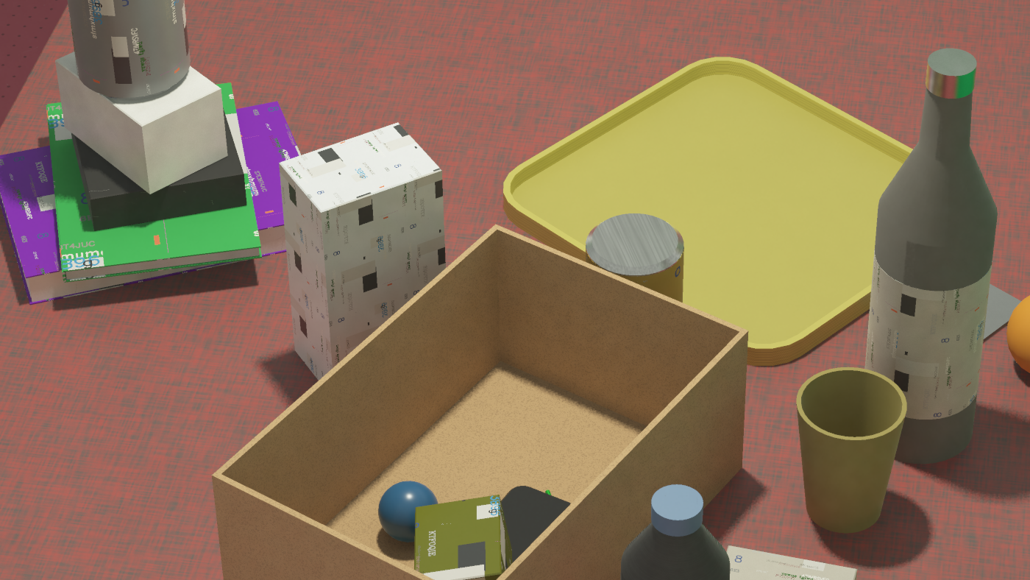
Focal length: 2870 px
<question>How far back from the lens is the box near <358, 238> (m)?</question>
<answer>About 1.91 metres</answer>
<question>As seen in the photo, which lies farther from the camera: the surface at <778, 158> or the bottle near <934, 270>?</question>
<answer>The surface at <778, 158></answer>
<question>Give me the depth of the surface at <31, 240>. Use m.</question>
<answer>About 2.09 metres</answer>
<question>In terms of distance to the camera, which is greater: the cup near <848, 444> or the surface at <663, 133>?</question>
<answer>The surface at <663, 133></answer>
